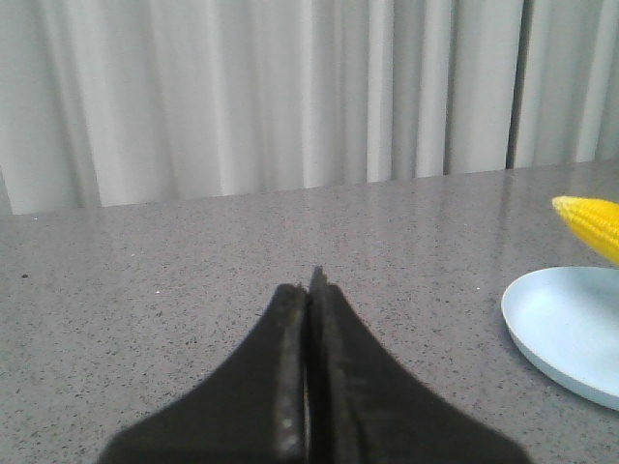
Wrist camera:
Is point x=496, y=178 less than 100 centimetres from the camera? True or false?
true
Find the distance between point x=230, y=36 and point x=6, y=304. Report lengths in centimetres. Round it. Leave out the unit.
44
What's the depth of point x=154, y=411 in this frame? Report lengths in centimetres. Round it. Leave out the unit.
34
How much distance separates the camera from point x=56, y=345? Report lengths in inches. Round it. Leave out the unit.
16
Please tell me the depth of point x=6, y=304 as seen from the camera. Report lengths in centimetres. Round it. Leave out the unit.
48
